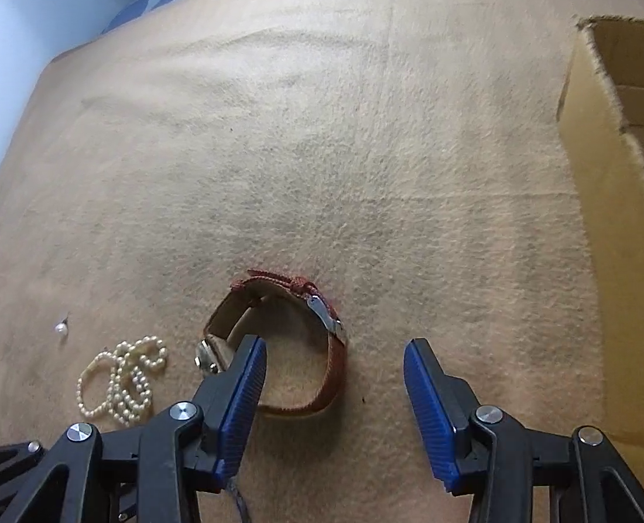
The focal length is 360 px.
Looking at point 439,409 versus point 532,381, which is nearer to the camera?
point 439,409

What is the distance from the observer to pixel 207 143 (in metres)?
0.212

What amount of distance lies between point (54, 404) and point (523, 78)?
0.354 metres

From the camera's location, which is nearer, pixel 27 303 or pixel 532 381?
pixel 532 381

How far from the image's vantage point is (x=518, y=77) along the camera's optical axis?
16.3 cm

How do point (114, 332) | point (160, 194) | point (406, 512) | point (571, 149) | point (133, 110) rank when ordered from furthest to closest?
point (133, 110)
point (160, 194)
point (114, 332)
point (571, 149)
point (406, 512)

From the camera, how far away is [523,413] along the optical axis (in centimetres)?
10.9

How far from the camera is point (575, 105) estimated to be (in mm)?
111

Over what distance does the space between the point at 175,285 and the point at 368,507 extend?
139mm

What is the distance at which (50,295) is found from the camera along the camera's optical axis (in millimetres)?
213

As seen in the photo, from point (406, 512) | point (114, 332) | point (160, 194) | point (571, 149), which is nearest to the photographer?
point (406, 512)

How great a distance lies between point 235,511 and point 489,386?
0.117m

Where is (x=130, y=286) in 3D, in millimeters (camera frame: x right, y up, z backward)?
(-111, -15, -188)

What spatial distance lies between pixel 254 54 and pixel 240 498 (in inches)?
11.02

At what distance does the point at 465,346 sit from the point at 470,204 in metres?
0.061

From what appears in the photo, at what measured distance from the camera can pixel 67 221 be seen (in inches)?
9.33

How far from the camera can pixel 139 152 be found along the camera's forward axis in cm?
23.4

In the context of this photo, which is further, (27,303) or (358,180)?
(27,303)

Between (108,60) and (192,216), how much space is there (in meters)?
0.336

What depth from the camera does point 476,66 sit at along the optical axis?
0.174m

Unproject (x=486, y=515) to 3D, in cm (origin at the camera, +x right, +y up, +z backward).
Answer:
(2.8, -4.4, -4.6)

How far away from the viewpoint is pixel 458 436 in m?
0.070

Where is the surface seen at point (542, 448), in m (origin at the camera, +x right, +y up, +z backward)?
(0.051, -0.045, -0.065)
